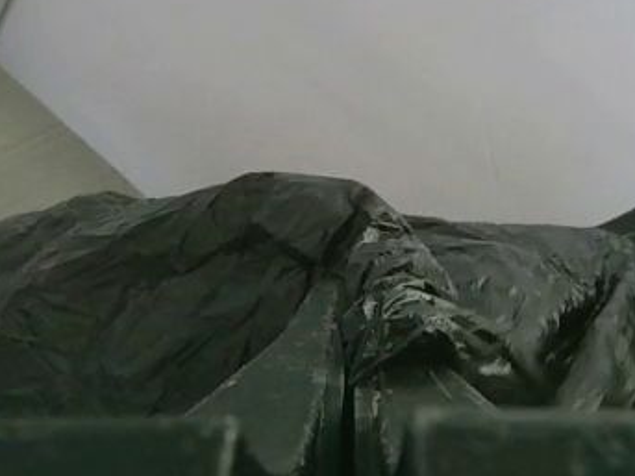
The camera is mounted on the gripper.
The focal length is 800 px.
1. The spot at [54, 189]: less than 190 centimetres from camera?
Yep
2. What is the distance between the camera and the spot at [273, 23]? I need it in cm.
86.7 centimetres
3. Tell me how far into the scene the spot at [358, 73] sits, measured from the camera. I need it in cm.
85.4 centimetres
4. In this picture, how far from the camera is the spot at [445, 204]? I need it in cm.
88.1 centimetres
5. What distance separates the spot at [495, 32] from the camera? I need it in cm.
77.7 centimetres
